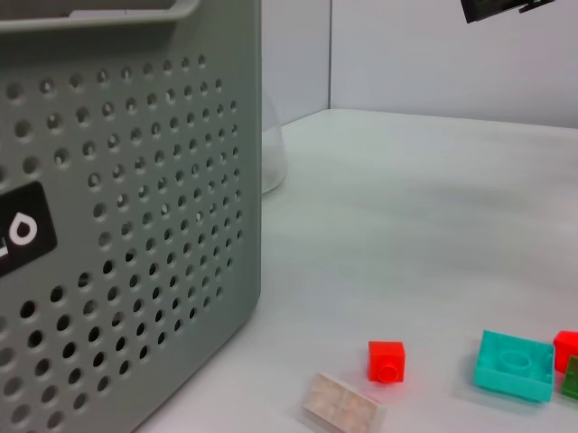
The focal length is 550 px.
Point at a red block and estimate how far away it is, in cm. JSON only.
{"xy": [386, 361], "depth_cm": 24.8}
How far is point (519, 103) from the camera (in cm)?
73.0
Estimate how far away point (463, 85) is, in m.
0.75
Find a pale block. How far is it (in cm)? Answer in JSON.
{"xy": [343, 402], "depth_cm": 22.5}
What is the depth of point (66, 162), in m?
0.16
